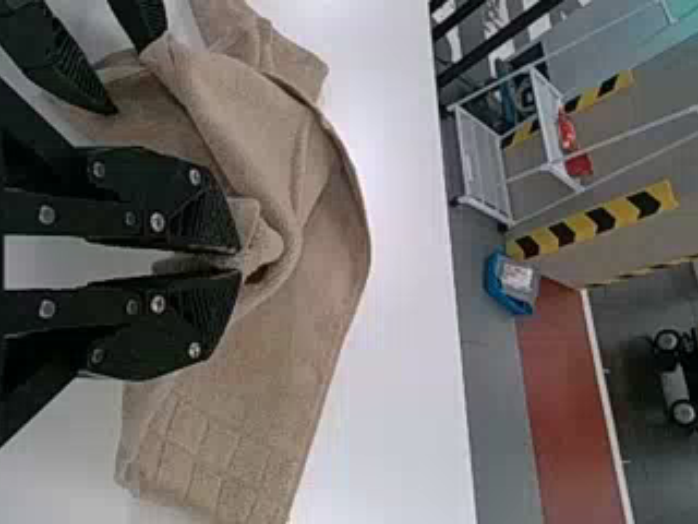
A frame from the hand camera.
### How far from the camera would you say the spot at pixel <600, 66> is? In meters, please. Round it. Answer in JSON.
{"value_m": 2.15}

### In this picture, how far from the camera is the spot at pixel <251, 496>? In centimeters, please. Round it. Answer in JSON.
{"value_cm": 36}

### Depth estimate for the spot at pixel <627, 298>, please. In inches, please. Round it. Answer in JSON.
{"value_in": 134}

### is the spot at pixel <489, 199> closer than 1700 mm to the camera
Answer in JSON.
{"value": false}

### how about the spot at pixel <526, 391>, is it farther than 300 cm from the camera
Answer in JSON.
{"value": false}

